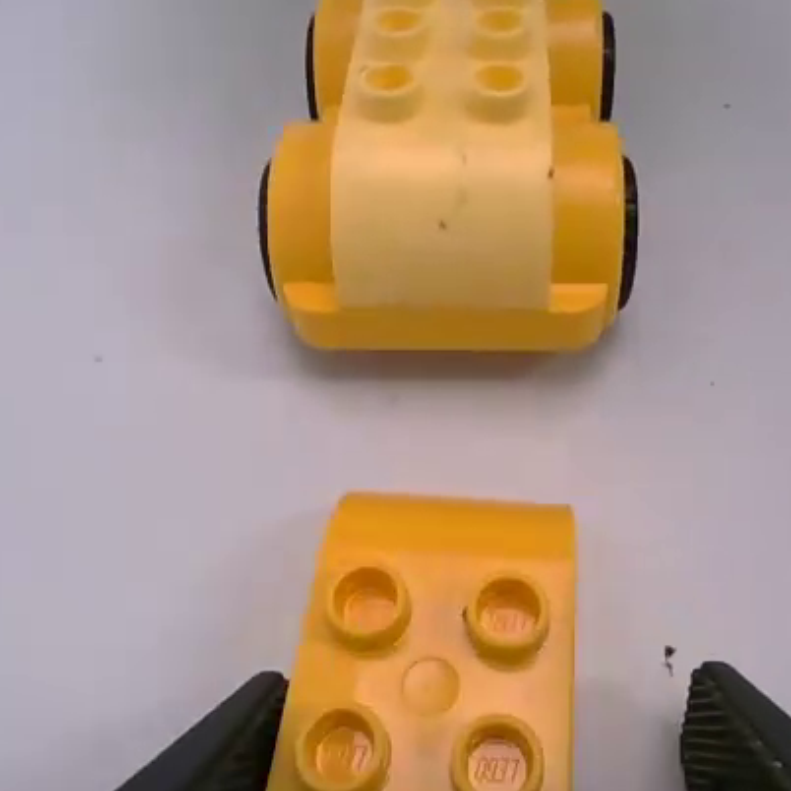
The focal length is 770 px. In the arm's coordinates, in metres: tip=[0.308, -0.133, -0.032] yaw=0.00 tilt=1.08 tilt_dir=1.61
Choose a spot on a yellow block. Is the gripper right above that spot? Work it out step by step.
Yellow block: at (422, 784)
Where the gripper would land: (493, 711)
Error right in the picture ≈ -0.006 m
Error up in the picture ≈ -0.011 m
Picture right, in the arm's axes = (cos(yaw), sin(yaw)) = (cos(0.00), sin(0.00)) = (1.000, 0.000)
Picture up, in the arm's axes = (-sin(yaw), cos(yaw)) = (0.000, 1.000)
Move = error right × picture right + error up × picture up = -0.006 × (1.000, 0.000) + (-0.011) × (0.000, 1.000) = (-0.006, -0.011) m
New position = tip + move = (0.308, -0.133) + (-0.006, -0.011) = (0.302, -0.144) m
Length of the move = √((-0.006)² + (-0.011)²) = 0.013 m
Lined up (within 0.02 m)? 0.013 < 0.02, so yes
